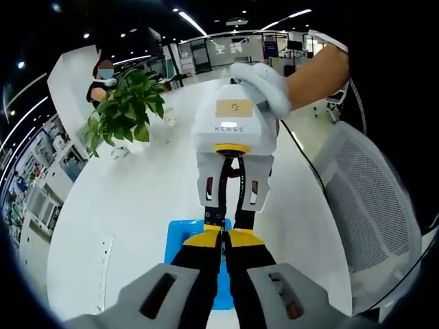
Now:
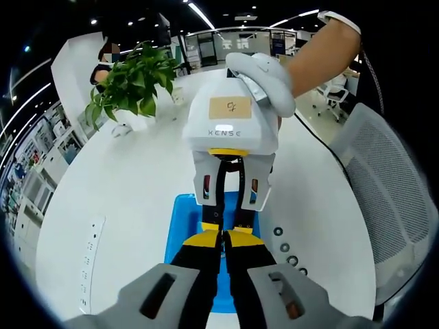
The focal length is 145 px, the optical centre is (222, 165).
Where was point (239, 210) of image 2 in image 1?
moved
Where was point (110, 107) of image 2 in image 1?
[107, 135]
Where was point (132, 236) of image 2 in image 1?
[138, 252]
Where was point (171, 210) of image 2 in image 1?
[167, 231]
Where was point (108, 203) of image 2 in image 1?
[115, 224]
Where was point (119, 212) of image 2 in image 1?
[125, 232]
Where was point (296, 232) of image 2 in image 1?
[269, 249]
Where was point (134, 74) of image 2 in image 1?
[125, 105]
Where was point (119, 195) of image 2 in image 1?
[123, 217]
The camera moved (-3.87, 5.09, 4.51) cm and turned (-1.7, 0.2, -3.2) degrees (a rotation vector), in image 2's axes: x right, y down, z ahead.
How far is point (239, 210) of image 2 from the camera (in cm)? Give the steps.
In image 1: it moved, so can't triangulate
Estimated depth ≈ 15.0 cm
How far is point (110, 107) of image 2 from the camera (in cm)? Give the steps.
In image 1: (107, 135)
Lens distortion: too large to triangulate
Estimated depth ≈ 37.0 cm
